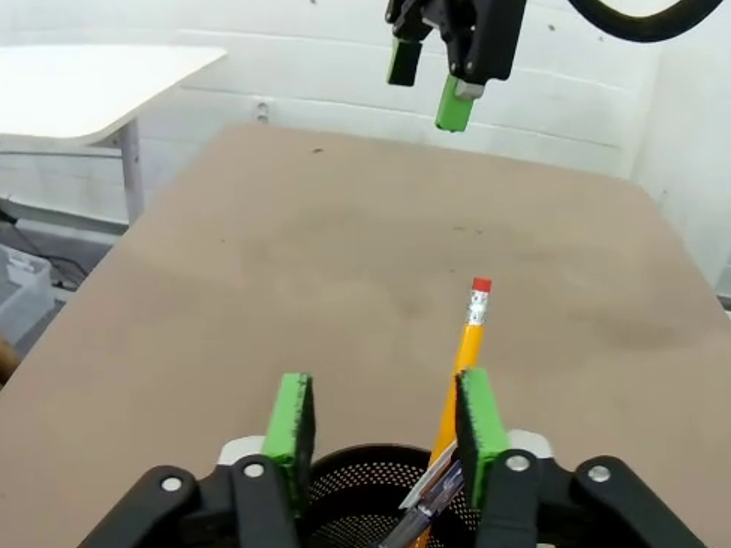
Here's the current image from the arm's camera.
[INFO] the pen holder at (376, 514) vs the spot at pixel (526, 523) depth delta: 11.9 centimeters.
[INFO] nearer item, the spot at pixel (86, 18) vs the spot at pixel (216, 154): The spot at pixel (216, 154).
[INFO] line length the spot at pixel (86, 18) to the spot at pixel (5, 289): 95.0 centimeters.
